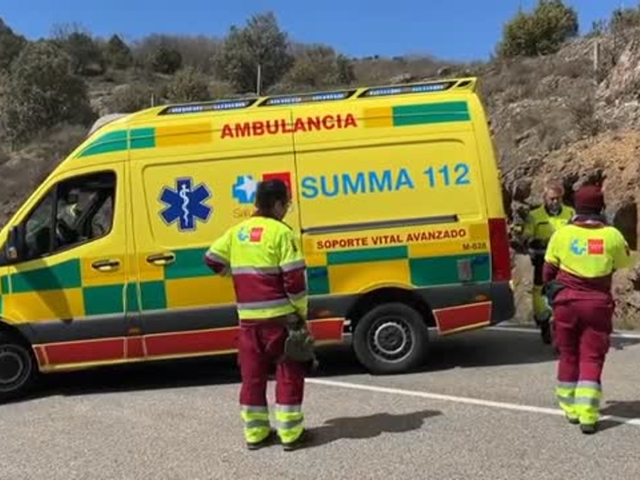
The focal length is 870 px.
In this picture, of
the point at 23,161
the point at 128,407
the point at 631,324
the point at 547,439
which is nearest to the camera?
the point at 547,439

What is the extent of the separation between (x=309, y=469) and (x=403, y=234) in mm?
2943

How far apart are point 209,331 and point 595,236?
342cm

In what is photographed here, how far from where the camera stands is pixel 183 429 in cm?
644

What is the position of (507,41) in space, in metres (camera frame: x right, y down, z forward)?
(6.65, -7.05, 30.94)

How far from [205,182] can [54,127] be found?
1431 inches

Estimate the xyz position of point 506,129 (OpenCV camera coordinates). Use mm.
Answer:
(3804, -2266, 17834)

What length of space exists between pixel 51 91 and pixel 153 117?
37136 mm

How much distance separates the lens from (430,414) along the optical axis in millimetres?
6537

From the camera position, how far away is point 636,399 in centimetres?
670

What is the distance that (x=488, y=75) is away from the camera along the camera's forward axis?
27.2 m

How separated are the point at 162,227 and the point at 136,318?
831 millimetres

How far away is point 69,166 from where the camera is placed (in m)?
7.79

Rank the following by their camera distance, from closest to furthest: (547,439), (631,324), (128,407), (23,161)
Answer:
1. (547,439)
2. (128,407)
3. (631,324)
4. (23,161)

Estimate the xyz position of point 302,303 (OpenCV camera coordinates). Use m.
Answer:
(-0.12, 0.42, 5.75)

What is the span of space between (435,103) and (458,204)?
959 millimetres

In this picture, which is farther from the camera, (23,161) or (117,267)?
(23,161)

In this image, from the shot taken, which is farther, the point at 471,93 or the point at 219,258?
the point at 471,93

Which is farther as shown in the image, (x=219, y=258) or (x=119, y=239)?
(x=119, y=239)

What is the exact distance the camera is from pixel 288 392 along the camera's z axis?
226 inches

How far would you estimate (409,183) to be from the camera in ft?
25.6

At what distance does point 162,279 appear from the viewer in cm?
767

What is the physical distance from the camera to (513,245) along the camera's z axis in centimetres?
1278
